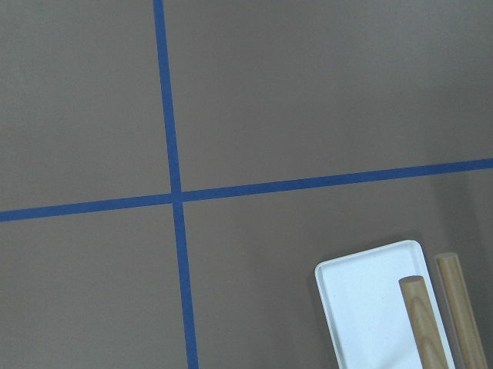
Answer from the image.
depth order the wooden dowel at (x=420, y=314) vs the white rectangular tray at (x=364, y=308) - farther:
the white rectangular tray
